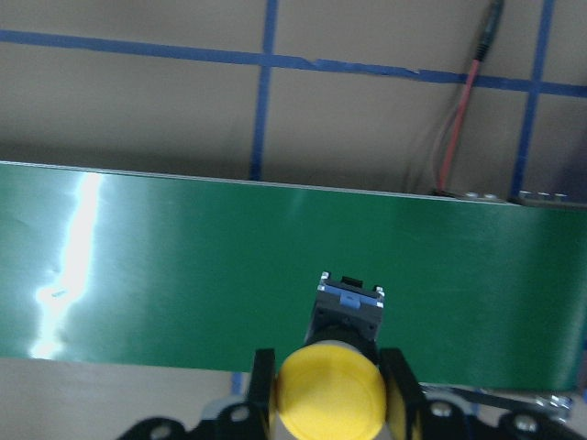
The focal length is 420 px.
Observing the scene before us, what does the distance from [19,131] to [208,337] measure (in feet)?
0.796

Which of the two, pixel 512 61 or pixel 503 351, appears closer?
pixel 503 351

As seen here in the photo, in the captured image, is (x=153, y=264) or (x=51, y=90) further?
(x=51, y=90)

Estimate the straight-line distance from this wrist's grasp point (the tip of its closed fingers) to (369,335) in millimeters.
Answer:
31

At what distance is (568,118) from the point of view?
0.378 m

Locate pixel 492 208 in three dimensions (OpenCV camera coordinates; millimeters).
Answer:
(146, -7, 320)

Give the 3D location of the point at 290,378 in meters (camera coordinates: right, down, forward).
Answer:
(-0.003, 0.055, 0.146)

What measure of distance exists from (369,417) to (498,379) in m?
0.252

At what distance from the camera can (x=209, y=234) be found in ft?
1.040

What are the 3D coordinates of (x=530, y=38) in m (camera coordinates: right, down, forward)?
(0.201, -0.155, 0.366)

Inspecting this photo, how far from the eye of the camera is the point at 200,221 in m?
0.315

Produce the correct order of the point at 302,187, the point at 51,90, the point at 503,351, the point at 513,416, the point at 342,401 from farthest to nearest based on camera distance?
the point at 51,90 > the point at 503,351 > the point at 302,187 > the point at 342,401 > the point at 513,416

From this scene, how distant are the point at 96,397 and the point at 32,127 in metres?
0.259

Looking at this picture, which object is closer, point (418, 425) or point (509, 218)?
point (418, 425)

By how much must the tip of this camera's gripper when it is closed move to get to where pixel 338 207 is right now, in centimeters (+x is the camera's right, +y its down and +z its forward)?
(1.9, -6.7, 15.7)

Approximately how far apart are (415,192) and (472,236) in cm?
7.7

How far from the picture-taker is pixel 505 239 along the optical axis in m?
0.324

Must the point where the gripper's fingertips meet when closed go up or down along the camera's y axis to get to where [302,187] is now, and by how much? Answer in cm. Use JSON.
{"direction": "up", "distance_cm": 8.2}

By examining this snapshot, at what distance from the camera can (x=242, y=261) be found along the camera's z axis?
32.1cm

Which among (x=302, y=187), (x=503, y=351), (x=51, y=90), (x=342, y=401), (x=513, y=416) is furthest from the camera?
(x=51, y=90)

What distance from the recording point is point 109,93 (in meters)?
0.362

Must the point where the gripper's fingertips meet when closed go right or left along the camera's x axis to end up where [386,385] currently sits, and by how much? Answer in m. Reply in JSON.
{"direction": "right", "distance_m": 0.019}

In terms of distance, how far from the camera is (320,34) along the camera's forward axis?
360mm

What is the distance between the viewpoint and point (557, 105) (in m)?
0.376

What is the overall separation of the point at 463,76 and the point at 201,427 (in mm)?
356

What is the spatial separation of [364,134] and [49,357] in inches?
12.35

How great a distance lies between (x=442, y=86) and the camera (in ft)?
1.215
